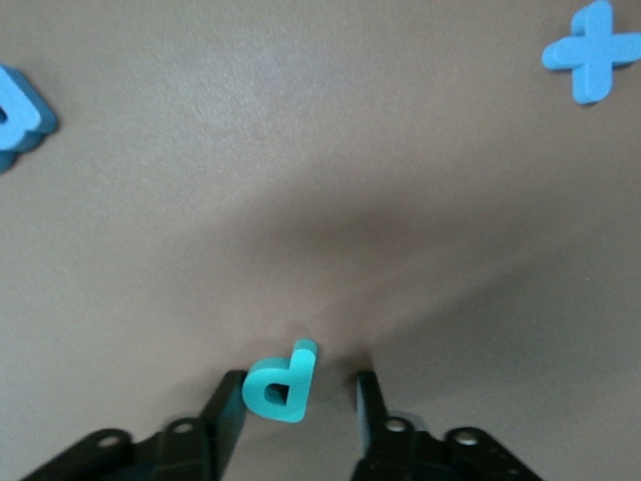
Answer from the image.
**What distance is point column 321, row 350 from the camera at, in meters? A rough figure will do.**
0.15 m

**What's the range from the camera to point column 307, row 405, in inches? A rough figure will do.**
6 in

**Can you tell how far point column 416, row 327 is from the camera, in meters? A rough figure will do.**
0.15 m

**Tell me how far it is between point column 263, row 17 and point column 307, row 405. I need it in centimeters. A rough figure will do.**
14 cm

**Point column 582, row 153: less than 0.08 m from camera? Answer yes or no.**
no

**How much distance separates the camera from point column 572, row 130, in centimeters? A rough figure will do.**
14 cm

